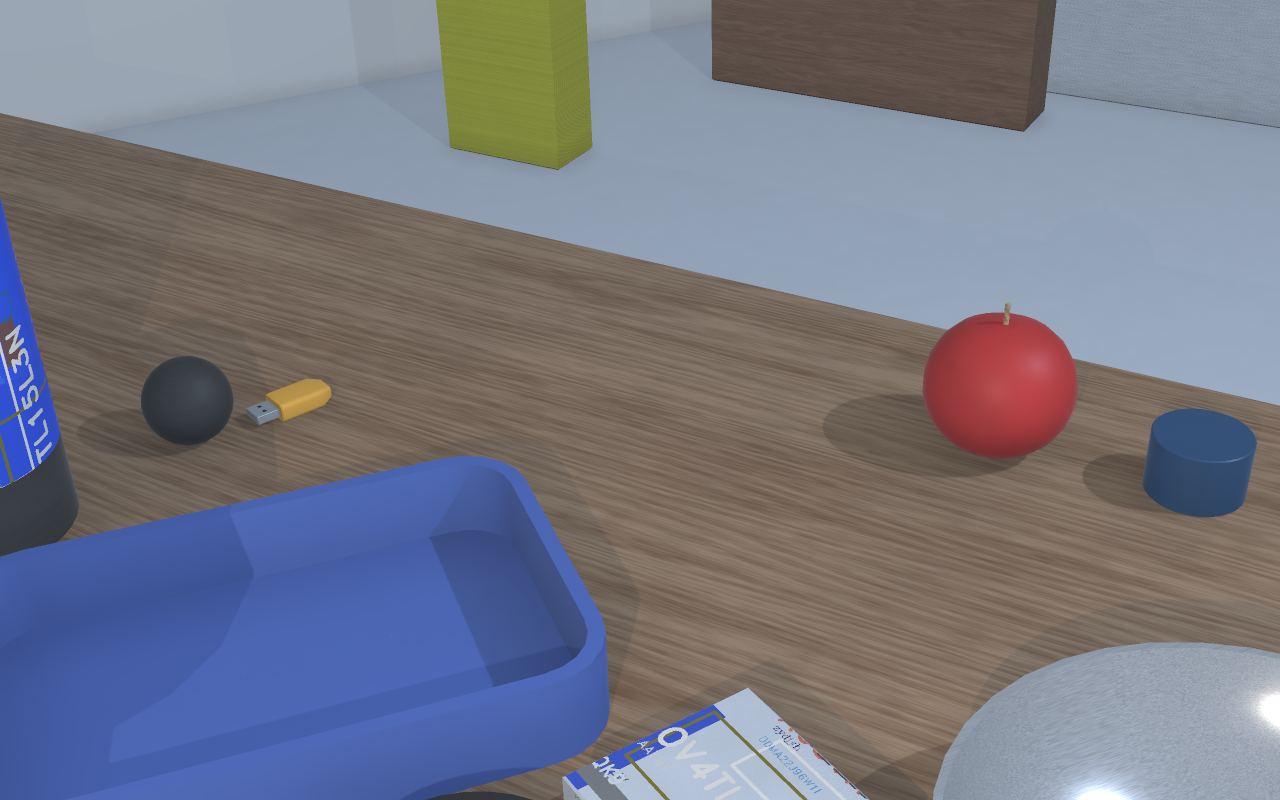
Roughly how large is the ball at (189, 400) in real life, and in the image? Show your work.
Physical span ≈ 4.2 cm
Edges: (141, 400), (233, 400)
Span in pixels = 233 − 141 = 92 px
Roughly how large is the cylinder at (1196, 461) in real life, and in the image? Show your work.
Physical span ≈ 4.3 cm
Edges: (1147, 452), (1250, 473)
Span in pixels = √((1250 − 1147)² + (473 − 452)²) = 105 px
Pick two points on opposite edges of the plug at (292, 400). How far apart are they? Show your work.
Physical span ≈ 4.1 cm
Edges: (250, 417), (328, 387)
Span in pixels = √((328 − 250)² + (417 − 387)²) = 84 px
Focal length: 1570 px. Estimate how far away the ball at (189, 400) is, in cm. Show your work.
Distance = focal length × physical span / span in pixels = 1570 × 4.2 / 92 = 71.7 cm
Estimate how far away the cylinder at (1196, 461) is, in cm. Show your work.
Distance = focal length × physical span / span in pixels = 1570 × 4.3 / 105 = 64.3 cm
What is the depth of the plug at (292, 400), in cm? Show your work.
Distance = focal length × physical span / span in pixels = 1570 × 4.1 / 84 = 76.6 cm
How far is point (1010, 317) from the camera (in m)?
0.712
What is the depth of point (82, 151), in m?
1.089
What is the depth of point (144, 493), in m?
0.723
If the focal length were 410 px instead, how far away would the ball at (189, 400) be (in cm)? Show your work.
Distance = focal length × physical span / span in pixels = 410 × 4.2 / 92 = 18.7 cm
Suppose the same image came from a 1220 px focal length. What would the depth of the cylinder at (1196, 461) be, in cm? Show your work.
Distance = focal length × physical span / span in pixels = 1220 × 4.3 / 105 = 50.0 cm
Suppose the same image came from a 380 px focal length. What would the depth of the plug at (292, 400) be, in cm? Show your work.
Distance = focal length × physical span / span in pixels = 380 × 4.1 / 84 = 18.5 cm
